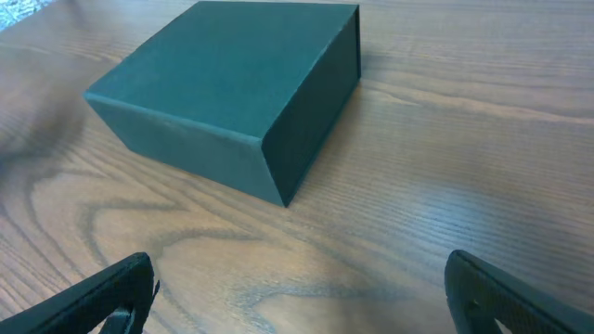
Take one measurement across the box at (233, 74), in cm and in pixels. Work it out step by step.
Real span ≈ 21.2 cm
Opposite edges: (145, 42), (339, 113)
Apparent span = √((339 − 145)² + (113 − 42)²) = 207 px
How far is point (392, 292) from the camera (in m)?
0.196
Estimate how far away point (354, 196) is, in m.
0.247
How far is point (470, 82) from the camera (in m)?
0.302
